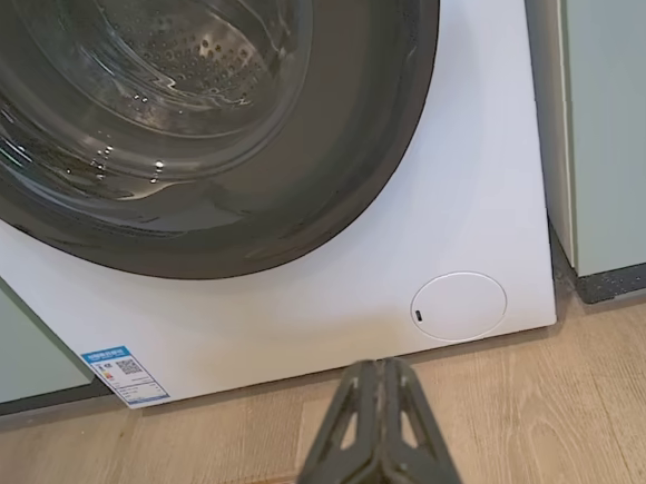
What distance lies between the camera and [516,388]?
2.065 feet

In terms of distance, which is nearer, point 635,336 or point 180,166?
point 180,166

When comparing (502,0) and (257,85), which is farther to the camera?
(257,85)

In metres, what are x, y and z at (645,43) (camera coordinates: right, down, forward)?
(0.282, -0.175, 0.469)

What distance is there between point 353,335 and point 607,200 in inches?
12.99

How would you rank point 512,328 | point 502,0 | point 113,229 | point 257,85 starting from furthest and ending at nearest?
point 512,328, point 113,229, point 257,85, point 502,0

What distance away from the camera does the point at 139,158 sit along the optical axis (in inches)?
22.21

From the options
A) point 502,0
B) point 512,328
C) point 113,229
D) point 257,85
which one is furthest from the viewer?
point 512,328

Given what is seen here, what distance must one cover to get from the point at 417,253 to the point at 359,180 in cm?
13.3

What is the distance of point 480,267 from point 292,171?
0.238m

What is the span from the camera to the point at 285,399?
74.1 cm

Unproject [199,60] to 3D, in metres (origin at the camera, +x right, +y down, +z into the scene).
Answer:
(-0.109, -0.161, 0.515)

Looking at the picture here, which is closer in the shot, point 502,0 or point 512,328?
point 502,0

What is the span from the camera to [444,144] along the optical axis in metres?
0.518

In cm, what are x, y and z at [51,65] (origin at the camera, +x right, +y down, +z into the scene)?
(-24.4, -15.9, 52.8)

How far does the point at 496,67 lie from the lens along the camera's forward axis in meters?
0.476

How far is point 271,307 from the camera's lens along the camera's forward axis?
65.8 cm

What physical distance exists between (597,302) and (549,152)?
0.252m

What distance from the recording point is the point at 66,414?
0.902 m

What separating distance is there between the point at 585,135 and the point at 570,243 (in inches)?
5.32

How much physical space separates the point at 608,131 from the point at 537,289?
195 millimetres

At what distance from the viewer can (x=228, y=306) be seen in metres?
0.662

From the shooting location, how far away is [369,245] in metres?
0.593
